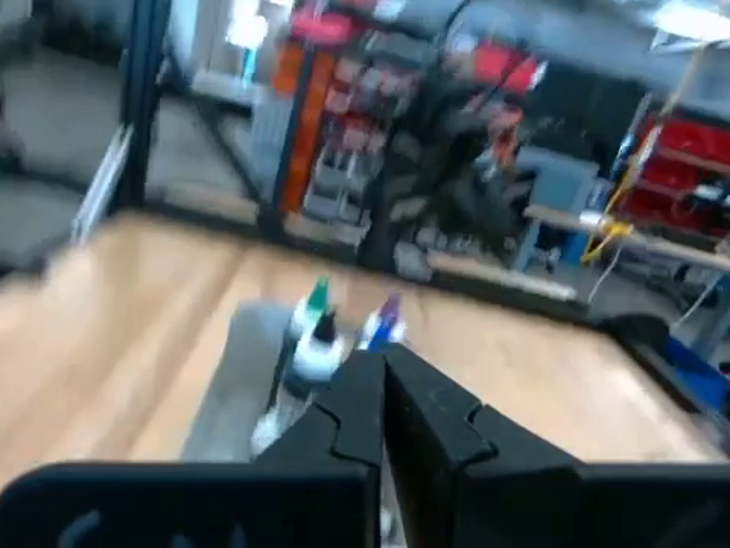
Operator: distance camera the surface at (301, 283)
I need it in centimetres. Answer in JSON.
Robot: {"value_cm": 60.7}
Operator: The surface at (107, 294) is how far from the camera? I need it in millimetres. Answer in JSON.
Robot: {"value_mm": 456}
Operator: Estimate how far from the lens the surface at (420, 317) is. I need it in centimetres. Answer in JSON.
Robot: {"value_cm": 61.7}
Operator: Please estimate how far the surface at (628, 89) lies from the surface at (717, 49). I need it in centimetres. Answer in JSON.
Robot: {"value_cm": 66.7}
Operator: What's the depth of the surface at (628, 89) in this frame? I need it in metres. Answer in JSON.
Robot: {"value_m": 4.100}
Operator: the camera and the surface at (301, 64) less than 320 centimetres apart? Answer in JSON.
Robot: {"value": true}
